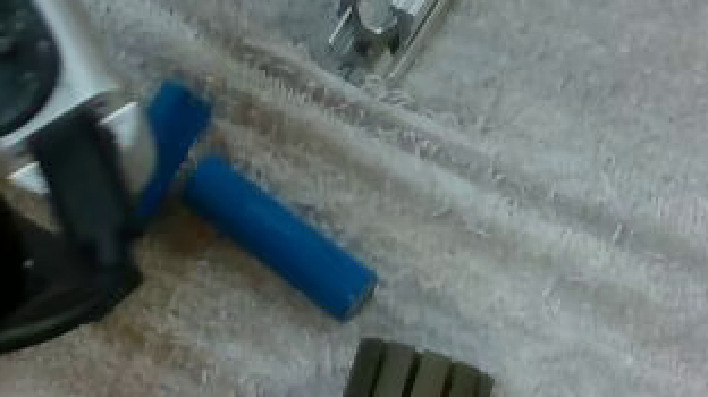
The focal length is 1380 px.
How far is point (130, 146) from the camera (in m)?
0.24
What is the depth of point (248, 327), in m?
0.42
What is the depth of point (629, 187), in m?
0.42
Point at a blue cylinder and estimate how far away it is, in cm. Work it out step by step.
Pixel: (221, 193)
Edge pixels: (191, 172), (363, 301)
Apparent size = sqrt((363 - 191)**2 + (301 - 172)**2) = 215 px
Actual size ~ 6.8 cm
Depth = focal length * actual size / apparent size = 1380 * 6.8 / 215 = 43.6 cm
